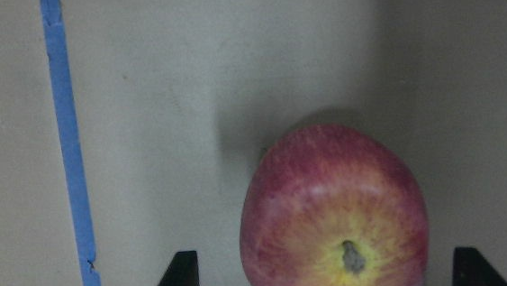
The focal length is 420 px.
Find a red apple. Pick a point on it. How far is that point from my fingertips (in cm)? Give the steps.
Where the fingertips would meet: at (322, 258), depth ≈ 16.0 cm
Red apple: at (335, 226), depth ≈ 14.3 cm
Forward = object depth − fingertip depth = 14.3 − 16.0 = -1.7 cm
Right of the fingertips ≈ 0.3 cm
Down from the fingertips ≈ -1.7 cm
Straight-line distance = √(forward² + right² + down²) = √((-1.7)² + 0.3² + (-1.7)²) = 2.4 cm
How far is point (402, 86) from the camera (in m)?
0.191
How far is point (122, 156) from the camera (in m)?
0.204
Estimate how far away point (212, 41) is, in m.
0.190
